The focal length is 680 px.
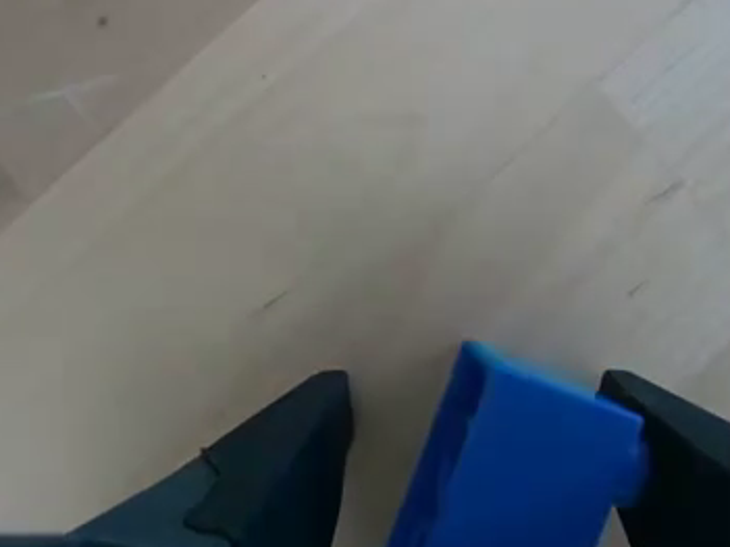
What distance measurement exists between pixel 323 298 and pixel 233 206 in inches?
0.85

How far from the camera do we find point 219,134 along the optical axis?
4.54 inches

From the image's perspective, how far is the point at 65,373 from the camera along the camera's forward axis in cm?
11.5

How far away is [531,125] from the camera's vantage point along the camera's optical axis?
11.4cm

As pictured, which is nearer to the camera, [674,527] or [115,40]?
[674,527]

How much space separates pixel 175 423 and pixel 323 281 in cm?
3.5

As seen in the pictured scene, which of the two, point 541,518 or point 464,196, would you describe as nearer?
point 541,518

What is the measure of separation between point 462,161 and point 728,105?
4.7 centimetres

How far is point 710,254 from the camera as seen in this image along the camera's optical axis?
115mm

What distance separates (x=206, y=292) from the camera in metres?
0.115

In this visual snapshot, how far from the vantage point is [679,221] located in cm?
11.6

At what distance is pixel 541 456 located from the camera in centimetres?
7.7

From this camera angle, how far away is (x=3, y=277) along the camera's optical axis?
0.378 ft

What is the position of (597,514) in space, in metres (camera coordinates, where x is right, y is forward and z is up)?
(0.027, 0.076, -0.028)

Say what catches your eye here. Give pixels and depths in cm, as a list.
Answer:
- blue block [510,491]: 7.6 cm

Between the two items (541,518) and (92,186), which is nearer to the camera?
(541,518)

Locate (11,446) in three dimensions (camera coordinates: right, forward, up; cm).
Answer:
(-5.9, 11.5, -2.9)

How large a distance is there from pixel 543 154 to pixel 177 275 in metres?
0.066
